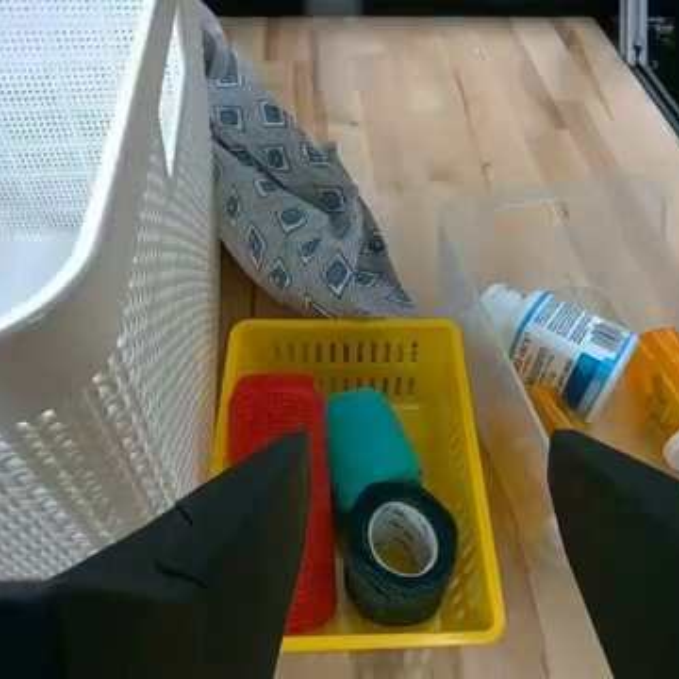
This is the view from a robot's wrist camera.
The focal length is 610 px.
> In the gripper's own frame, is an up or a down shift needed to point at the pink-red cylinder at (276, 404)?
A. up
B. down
B.
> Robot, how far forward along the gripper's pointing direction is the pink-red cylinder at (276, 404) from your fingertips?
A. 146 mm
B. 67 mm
A.
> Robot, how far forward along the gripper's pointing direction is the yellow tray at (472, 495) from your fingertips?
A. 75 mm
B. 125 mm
B.
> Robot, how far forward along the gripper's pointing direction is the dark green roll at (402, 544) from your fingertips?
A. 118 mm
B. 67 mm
A.
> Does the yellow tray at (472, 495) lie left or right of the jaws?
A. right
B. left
A.
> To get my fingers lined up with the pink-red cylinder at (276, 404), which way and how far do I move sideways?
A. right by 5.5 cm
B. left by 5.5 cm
B.
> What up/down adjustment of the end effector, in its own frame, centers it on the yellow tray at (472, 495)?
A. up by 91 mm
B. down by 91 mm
B.
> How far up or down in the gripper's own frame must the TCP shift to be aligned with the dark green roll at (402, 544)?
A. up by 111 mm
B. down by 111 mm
B.
